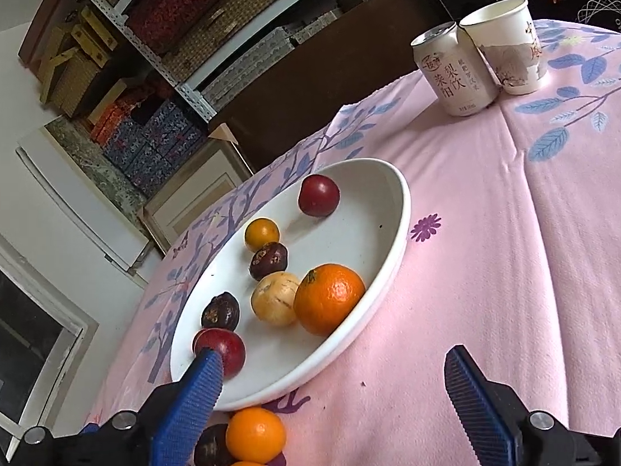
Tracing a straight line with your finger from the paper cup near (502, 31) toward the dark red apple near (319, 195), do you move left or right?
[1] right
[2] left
2
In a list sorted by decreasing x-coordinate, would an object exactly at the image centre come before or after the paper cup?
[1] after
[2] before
1
